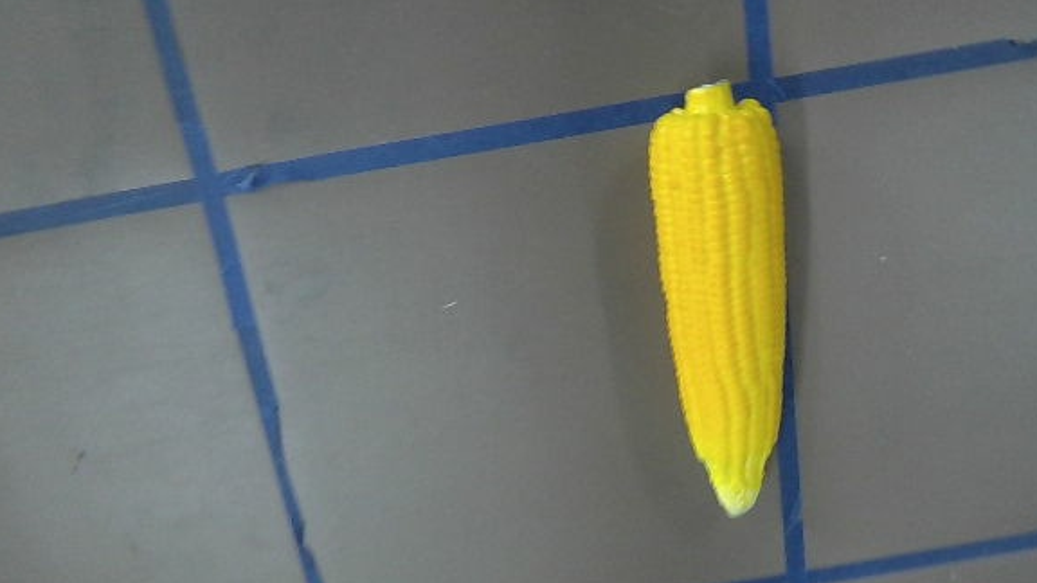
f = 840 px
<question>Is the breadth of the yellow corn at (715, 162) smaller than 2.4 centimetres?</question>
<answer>No.</answer>
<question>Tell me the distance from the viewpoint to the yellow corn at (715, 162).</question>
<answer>About 31.3 centimetres.</answer>
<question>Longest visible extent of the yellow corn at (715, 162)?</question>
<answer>About 18.8 centimetres.</answer>
